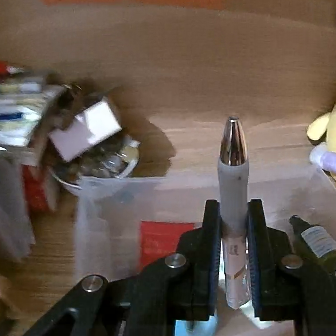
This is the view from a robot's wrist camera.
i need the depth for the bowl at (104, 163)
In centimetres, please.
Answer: Approx. 29.3 cm
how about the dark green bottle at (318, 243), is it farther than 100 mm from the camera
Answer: Yep
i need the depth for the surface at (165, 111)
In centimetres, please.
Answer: Approx. 35.4 cm
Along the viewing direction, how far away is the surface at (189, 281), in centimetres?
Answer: Approx. 8.0 cm
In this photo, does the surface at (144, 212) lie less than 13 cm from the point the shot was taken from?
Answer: Nope
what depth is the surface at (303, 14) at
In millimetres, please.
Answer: Approx. 278 mm
